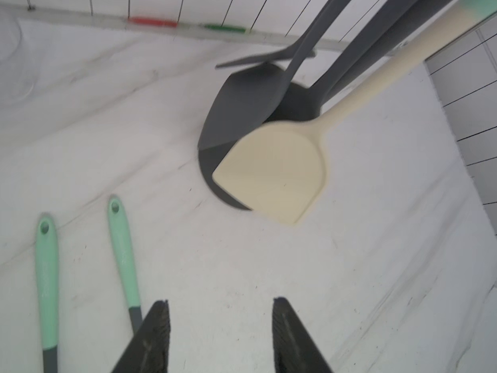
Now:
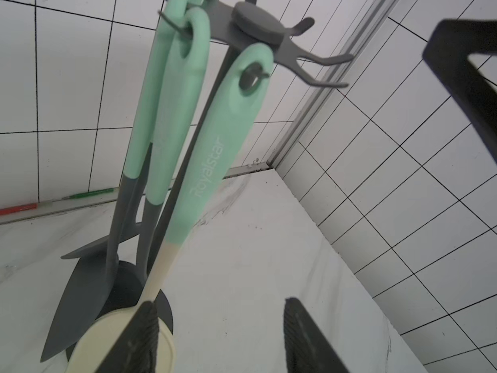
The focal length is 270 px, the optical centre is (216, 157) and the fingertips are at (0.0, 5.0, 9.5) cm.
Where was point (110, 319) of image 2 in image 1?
[279, 127]
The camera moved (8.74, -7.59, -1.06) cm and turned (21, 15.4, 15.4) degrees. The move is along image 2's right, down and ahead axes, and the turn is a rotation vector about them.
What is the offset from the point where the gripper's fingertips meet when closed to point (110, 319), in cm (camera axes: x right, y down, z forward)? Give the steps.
Match in image 1: (279, 127)
Lens distortion: small
Without the rotation = (279, 127) rotated by (-21, -15.4, -15.4) degrees = (209, 221)
Parallax in x = 209 − 110 = 99 px
Pixels from centre = 209 − 216 = -7 px
Depth = (focal length × move right − pixels from centre × move ahead) ÷ parallax = (270 × 8.74 − (-7) × (-1.06)) ÷ 99 = (2359.8 − 7.42) ÷ 99 = 2352.38 ÷ 99 = 23.8 cm
Right of the camera ≈ -9.3 cm
Down from the camera ≈ 13.5 cm
From the fingertips = (right, down, depth) − fingertips = (-9.3, 13.5, 23.8) − (0.0, 5.0, 9.5) = (-9.3, 8.5, 14.3) cm
Between the fingers? no
